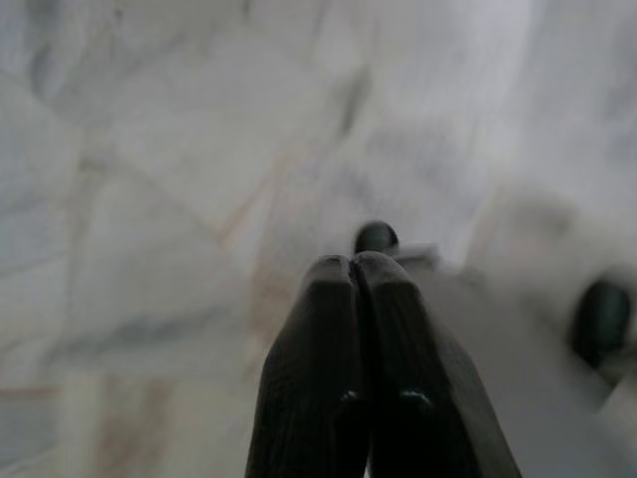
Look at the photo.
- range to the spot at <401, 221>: 0.64 m
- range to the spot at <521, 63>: 0.63 m
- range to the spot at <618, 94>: 0.62 m
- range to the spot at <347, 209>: 0.64 m
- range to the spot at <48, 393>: 0.80 m
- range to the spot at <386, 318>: 0.07 m
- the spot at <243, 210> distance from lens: 0.66 m
